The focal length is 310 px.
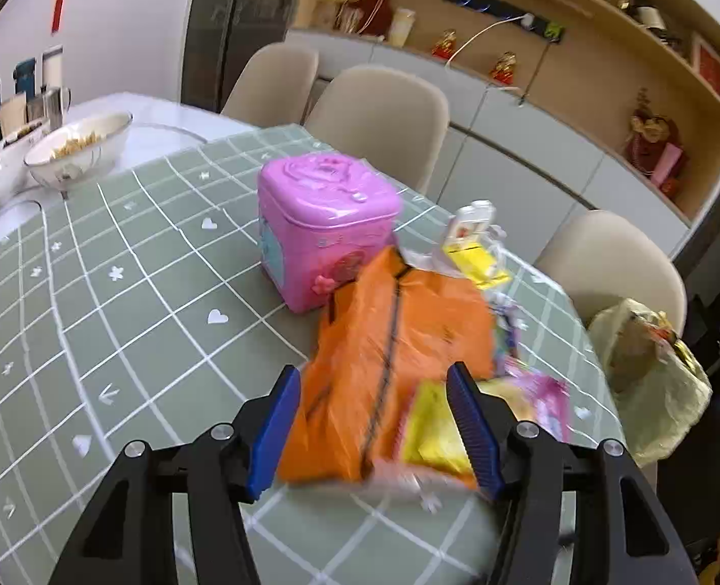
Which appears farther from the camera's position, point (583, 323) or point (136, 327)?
point (583, 323)

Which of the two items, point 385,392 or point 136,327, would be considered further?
point 136,327

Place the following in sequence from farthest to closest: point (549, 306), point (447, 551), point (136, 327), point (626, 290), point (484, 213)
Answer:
1. point (626, 290)
2. point (549, 306)
3. point (484, 213)
4. point (136, 327)
5. point (447, 551)

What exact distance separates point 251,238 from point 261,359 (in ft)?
0.41

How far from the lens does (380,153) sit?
81.5 cm

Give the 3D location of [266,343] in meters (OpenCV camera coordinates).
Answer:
(-0.064, 0.035, 0.206)

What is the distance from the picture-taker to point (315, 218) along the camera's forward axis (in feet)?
0.54

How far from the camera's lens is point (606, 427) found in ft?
0.69

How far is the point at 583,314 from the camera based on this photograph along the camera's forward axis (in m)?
0.39

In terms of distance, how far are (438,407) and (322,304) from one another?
0.12 metres

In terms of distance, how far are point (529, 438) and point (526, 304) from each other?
0.28 metres

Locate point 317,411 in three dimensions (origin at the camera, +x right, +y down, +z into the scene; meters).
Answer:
(-0.019, 0.053, 0.131)

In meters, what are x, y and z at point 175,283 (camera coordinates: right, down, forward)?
(-0.147, -0.007, 0.217)

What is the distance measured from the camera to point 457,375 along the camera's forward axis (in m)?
0.10

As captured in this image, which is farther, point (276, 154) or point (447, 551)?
point (276, 154)

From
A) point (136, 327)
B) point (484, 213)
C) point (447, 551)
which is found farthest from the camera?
point (484, 213)

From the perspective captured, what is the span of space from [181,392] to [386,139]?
2.676 ft

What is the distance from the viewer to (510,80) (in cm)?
85.4

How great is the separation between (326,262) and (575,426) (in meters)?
0.25

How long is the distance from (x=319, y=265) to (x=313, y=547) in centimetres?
16.6

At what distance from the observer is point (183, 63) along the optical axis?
4.003 feet

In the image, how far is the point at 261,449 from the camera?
71mm

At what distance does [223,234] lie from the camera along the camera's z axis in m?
0.27
